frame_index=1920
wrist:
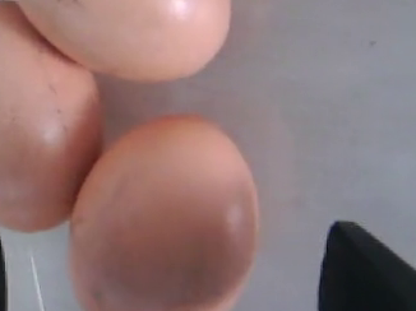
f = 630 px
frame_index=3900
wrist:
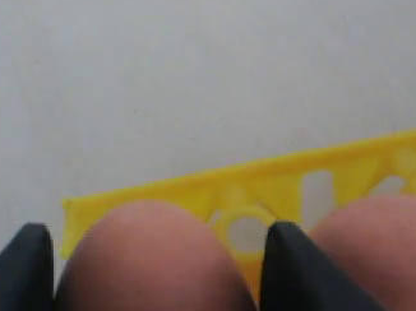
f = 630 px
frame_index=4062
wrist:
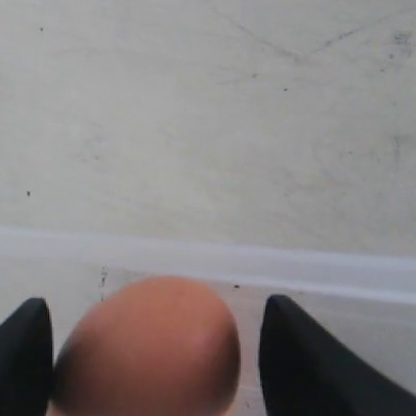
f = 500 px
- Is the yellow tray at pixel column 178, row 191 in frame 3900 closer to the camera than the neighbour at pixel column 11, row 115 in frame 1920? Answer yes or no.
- No.
